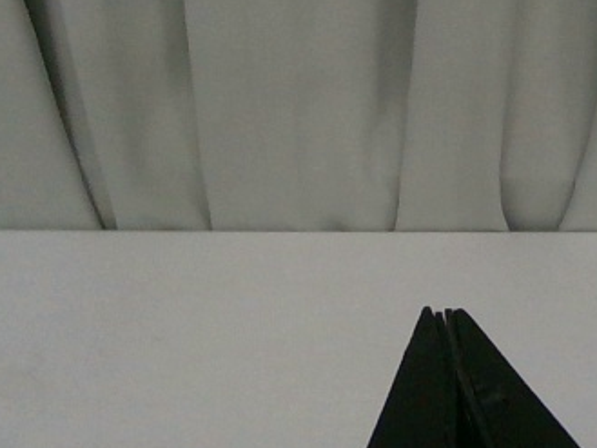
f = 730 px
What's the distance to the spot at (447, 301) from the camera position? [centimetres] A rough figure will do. Roughly 50 centimetres
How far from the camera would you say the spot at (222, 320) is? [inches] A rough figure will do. Roughly 20 inches
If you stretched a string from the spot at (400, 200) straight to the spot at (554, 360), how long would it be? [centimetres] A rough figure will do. Roughly 16 centimetres
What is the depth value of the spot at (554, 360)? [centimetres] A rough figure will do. Roughly 46 centimetres
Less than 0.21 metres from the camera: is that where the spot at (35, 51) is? No
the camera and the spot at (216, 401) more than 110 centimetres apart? No
